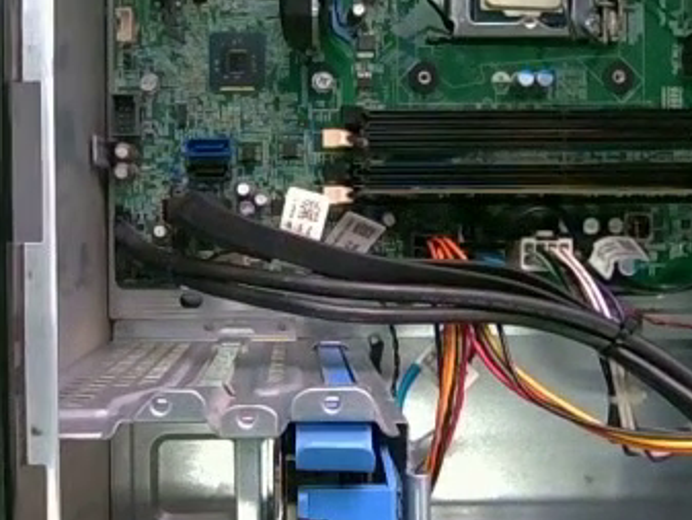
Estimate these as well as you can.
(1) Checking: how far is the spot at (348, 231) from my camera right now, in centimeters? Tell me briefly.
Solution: The spot at (348, 231) has a depth from the camera of 25 centimeters.
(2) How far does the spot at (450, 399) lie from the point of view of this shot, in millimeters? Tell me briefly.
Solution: The camera is separated from the spot at (450, 399) by 261 millimeters.
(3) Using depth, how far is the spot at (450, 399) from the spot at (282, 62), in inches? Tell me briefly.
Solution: The 3D distance between the spot at (450, 399) and the spot at (282, 62) comes to 6 inches.
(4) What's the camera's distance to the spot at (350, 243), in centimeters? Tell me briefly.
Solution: The z-distance from the camera to the spot at (350, 243) is 26 centimeters.
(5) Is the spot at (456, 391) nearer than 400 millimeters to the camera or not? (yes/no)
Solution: Yes.
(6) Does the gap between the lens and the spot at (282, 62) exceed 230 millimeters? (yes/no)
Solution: Yes.
